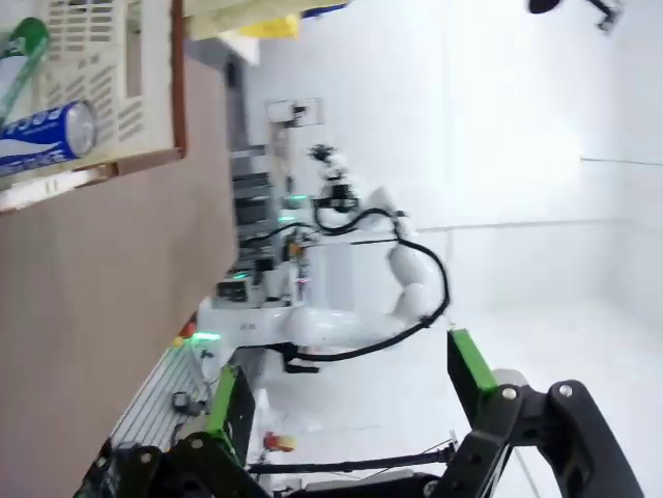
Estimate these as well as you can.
**Question:** From this vantage point, how far off is the surface at 411,314? (Unit: feet) Return JSON.
**Answer:** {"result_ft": 3.4}

**Question:** For the surface at 195,380 and the surface at 578,295, whose distance to the camera is larger? Return JSON.
**Answer:** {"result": "surface at 578,295"}

**Question:** which is nearer, the surface at 539,427 or the surface at 550,163
Return JSON.
**Answer:** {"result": "surface at 539,427"}

**Question:** If I drew a straight line from the surface at 195,380 to the surface at 411,314, how long would it be? (Unit: feet) Return JSON.
**Answer:** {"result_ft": 2.2}

